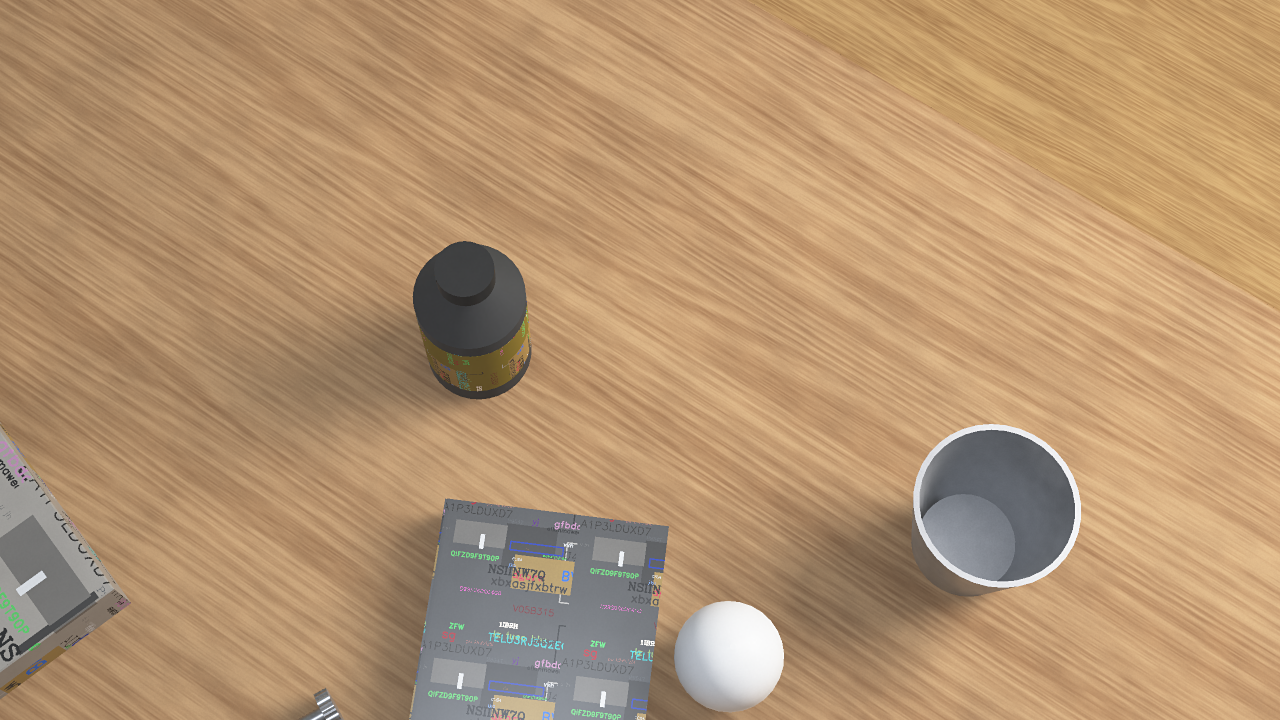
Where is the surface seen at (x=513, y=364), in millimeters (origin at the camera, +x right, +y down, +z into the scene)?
(-68, 2, 976)

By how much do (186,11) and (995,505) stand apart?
556 mm

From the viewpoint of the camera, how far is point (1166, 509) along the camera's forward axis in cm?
99.3

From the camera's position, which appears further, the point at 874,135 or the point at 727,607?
the point at 874,135

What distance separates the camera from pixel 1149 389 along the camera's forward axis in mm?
1016

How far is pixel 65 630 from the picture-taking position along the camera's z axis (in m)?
0.93

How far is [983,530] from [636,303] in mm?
231

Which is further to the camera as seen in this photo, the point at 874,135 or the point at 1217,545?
the point at 874,135

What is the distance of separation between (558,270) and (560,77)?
123 mm

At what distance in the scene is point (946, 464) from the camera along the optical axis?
0.94 metres

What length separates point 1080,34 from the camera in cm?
210.4

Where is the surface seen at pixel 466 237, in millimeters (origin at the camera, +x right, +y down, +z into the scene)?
(-100, -70, 1037)

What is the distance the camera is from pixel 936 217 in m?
1.05

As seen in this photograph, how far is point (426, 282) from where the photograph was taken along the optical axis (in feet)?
3.03

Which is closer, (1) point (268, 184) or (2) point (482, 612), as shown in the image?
(2) point (482, 612)

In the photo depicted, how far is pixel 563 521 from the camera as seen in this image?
0.95 m

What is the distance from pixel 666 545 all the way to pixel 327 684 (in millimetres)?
193

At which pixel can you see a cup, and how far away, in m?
(992, 511), 0.987 m
